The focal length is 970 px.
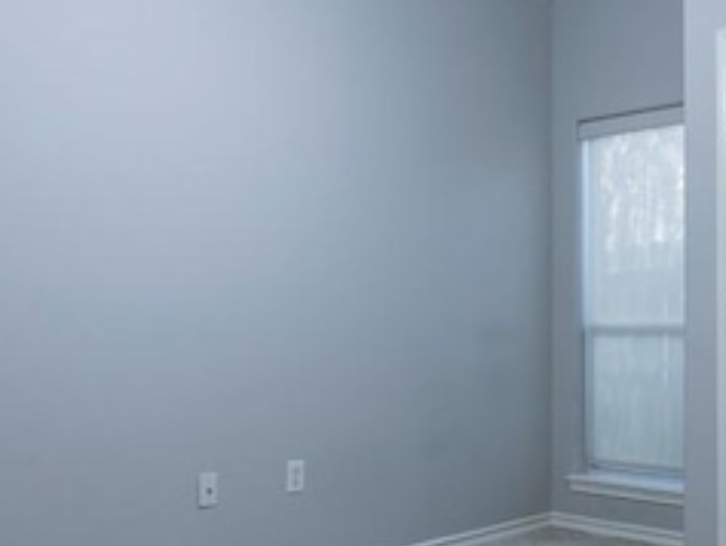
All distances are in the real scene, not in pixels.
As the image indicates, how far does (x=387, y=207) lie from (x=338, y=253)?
33 cm

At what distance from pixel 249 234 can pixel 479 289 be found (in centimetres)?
125

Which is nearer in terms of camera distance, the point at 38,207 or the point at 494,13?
the point at 38,207

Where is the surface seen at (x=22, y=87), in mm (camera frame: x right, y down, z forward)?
(-976, -535, 3136)

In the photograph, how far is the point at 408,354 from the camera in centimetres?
415

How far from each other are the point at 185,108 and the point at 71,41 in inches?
16.3

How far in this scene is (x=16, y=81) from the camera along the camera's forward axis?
3.12 m

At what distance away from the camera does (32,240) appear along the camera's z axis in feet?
10.3

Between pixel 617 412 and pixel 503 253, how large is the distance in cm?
95

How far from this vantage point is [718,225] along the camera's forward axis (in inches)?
131

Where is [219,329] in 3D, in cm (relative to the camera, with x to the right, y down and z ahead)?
(-49, 21, 355)

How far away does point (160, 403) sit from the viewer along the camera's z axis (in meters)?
3.39

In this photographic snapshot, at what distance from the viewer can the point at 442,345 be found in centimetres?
428

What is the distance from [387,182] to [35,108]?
1450 mm

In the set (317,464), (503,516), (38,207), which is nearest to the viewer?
(38,207)

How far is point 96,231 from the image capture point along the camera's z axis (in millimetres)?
3269

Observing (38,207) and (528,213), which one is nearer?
(38,207)

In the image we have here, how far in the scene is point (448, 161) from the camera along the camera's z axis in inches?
172

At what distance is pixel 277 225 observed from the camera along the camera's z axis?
3743 millimetres

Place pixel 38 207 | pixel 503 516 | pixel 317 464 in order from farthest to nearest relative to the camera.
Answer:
pixel 503 516, pixel 317 464, pixel 38 207

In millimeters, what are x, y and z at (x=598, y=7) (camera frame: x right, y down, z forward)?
(1159, -1280, 4710)

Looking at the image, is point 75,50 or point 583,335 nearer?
point 75,50

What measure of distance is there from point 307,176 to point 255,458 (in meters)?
1.08
